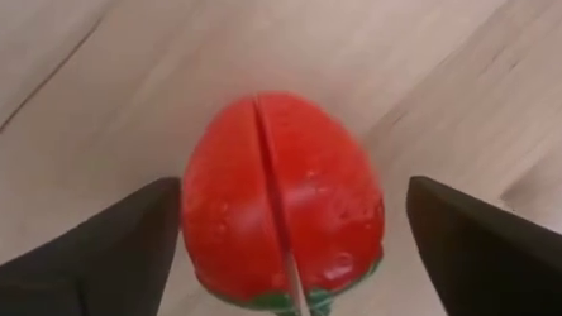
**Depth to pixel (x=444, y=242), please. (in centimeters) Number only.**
9.3

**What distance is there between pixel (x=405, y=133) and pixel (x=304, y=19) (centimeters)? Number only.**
4.4

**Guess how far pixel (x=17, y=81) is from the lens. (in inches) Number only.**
3.6

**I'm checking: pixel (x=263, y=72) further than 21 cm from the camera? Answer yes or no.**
No.

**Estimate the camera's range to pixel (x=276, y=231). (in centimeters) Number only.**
7.7

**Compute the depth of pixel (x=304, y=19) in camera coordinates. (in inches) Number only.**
4.0

